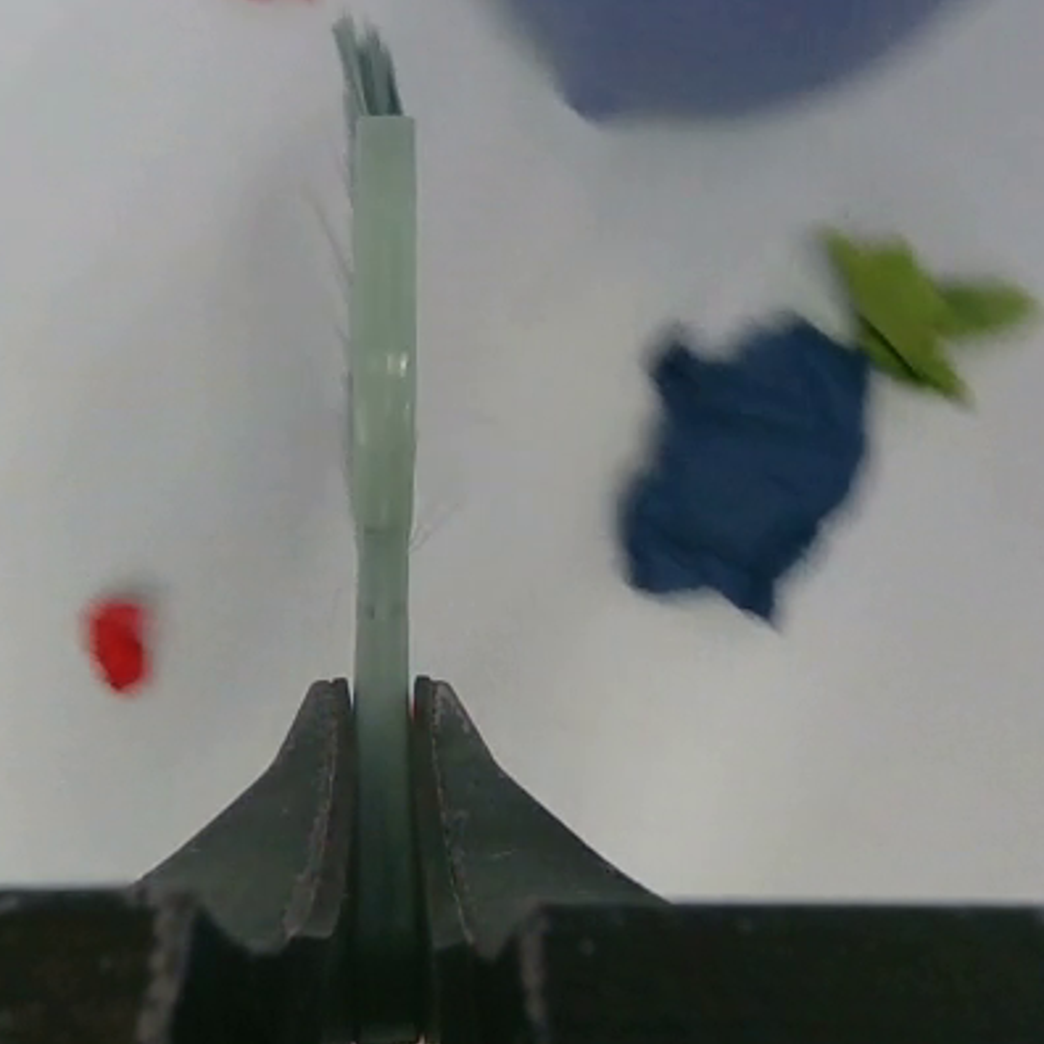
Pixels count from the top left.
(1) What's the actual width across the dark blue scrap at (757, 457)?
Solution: 0.080 meters.
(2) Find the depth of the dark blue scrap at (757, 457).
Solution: 0.401 meters.
